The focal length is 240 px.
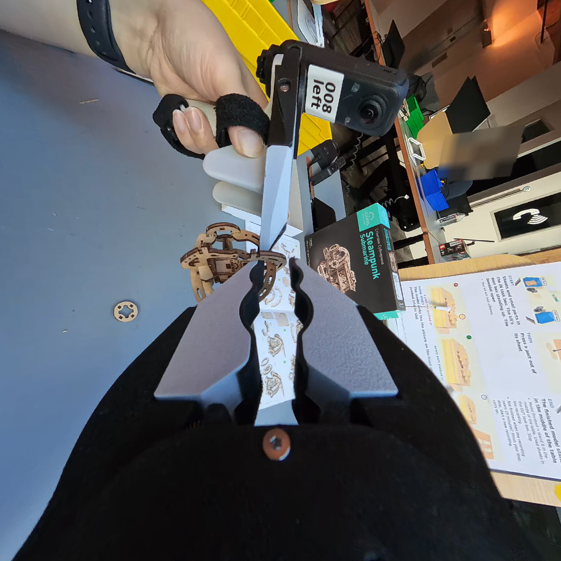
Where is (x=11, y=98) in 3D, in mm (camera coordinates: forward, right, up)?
(228, -260, 177)

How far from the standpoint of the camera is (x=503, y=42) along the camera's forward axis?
496.9 centimetres

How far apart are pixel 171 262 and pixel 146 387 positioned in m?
0.26

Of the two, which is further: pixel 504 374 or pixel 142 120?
pixel 504 374

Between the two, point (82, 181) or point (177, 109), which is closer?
point (177, 109)

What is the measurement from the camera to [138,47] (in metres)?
0.17

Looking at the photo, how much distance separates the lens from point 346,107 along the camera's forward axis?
0.20m

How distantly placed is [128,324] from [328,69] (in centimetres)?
30.2

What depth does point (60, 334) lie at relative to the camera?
21.4cm

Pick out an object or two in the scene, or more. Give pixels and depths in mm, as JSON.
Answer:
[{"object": "printed instruction booklet", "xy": [276, 349], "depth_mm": 382}, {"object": "large white instruction sheet", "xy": [491, 364], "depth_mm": 357}]

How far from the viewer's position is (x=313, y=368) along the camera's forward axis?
0.231 ft

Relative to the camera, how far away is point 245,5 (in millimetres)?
437

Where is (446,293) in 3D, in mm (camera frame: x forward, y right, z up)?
(404, 285, -22)

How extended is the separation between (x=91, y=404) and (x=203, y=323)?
22.1 cm

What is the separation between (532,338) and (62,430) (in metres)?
0.57

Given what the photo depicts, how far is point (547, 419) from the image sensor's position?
0.32 metres

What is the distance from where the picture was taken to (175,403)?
2.44 inches

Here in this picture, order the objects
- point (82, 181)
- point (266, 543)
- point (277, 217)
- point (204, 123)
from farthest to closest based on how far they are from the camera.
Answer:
point (82, 181) > point (204, 123) > point (277, 217) > point (266, 543)
